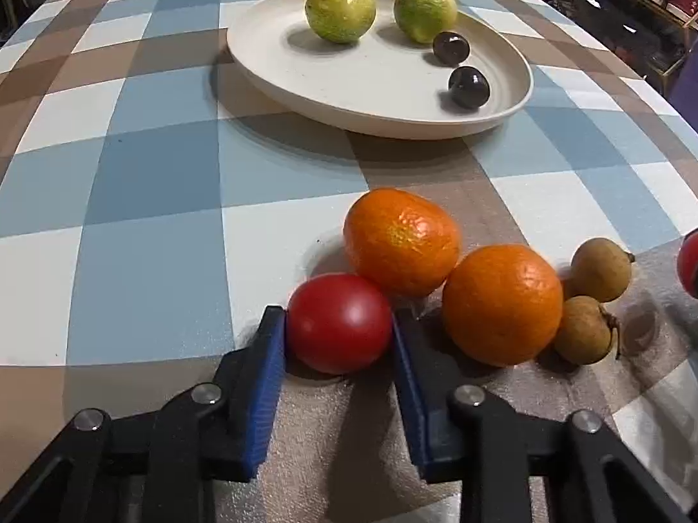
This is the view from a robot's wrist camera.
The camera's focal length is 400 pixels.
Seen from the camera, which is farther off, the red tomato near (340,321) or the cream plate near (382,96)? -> The cream plate.
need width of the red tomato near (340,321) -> ~3.1 cm.
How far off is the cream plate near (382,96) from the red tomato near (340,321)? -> ~15.7 cm.
